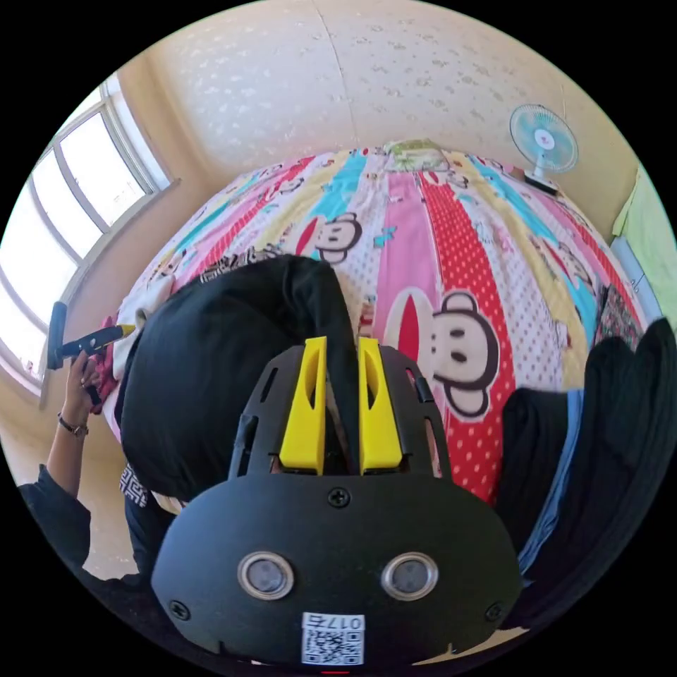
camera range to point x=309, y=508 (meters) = 0.041
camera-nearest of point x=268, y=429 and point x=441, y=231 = point x=268, y=429
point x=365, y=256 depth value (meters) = 0.365
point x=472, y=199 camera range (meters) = 0.398
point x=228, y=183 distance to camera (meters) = 1.024
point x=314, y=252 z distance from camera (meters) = 0.400
